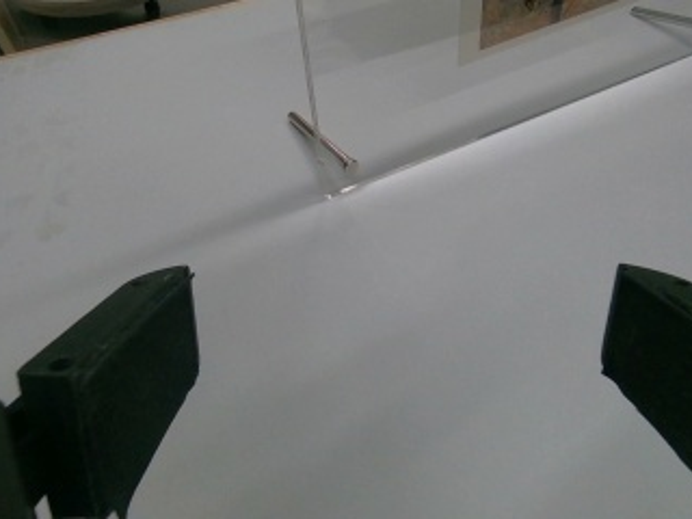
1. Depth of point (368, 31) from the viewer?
352mm
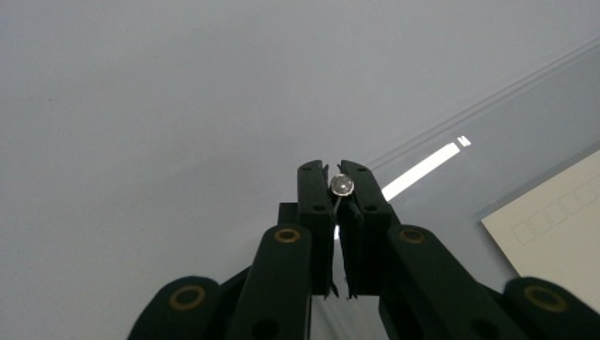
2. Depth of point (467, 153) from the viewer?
160mm
